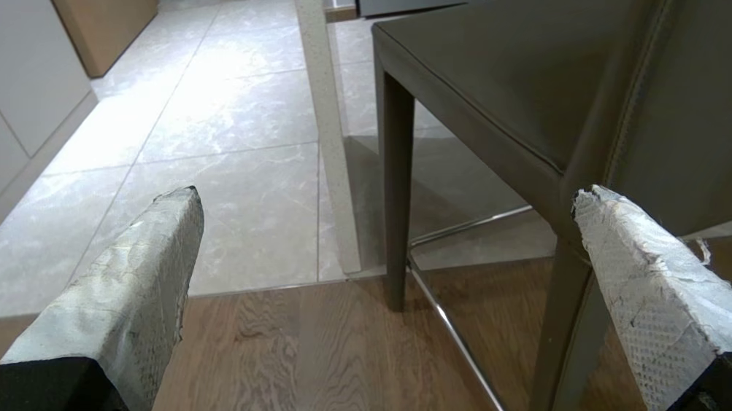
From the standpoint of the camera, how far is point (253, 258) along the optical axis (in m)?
1.103

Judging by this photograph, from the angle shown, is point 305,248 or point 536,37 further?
point 305,248

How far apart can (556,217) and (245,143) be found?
1.315 metres

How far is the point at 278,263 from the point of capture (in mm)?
1082

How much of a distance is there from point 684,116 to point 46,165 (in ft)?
5.710

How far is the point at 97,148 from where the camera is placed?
158.5 centimetres

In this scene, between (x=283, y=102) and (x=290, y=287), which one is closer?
(x=290, y=287)

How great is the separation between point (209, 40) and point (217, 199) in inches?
51.92

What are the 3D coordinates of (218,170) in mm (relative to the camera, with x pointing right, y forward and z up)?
(-442, 1413, 103)

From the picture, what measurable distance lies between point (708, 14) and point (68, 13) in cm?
228.0

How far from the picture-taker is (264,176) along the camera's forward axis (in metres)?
1.359

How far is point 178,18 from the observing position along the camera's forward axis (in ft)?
8.607

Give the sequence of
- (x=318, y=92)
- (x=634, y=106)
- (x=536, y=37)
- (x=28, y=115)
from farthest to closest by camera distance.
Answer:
(x=28, y=115) > (x=318, y=92) > (x=536, y=37) > (x=634, y=106)

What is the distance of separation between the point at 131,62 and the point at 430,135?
1.566 m

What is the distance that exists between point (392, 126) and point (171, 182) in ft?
3.175

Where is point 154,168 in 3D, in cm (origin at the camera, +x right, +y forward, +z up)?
(-65.6, 145.2, 11.4)

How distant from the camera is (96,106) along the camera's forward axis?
1.853 metres

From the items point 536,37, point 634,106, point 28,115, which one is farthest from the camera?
point 28,115

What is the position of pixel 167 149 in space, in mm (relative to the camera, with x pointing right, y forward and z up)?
(-652, 1542, 183)

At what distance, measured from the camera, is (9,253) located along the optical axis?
1.178 m

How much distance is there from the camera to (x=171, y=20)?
263.7 cm

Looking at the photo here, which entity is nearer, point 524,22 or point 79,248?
point 524,22

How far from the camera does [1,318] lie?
1.014m
